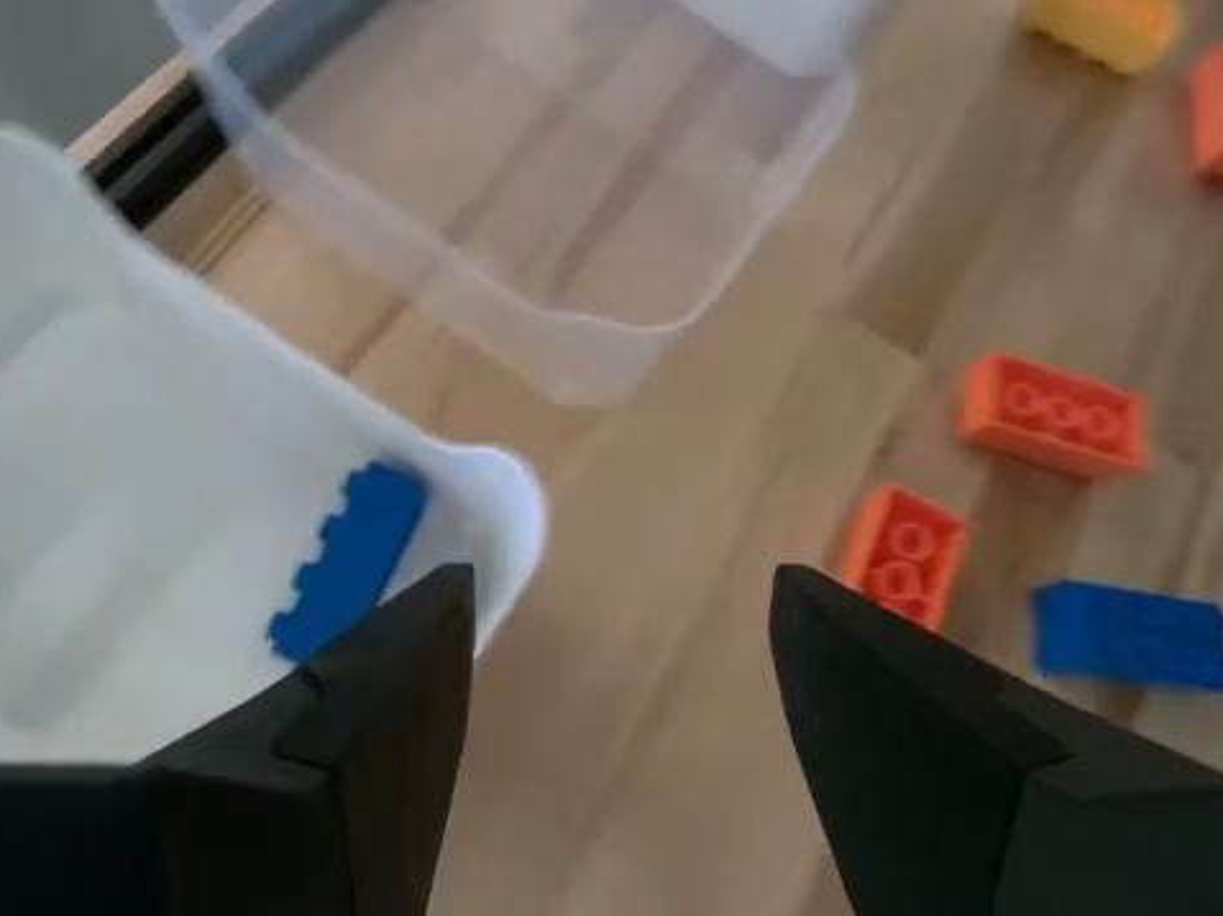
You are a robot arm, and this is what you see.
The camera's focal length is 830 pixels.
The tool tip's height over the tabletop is 17.4 cm.
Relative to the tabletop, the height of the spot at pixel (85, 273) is 2.1 cm.
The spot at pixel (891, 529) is 1.7 cm above the tabletop.
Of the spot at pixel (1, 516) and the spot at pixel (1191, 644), the spot at pixel (1191, 644) is higher.
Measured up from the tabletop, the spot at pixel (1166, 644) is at 2.2 cm.
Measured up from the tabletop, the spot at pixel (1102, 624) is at 2.2 cm.
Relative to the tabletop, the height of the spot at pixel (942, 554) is 1.9 cm.
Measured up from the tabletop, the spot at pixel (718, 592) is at 0.0 cm.
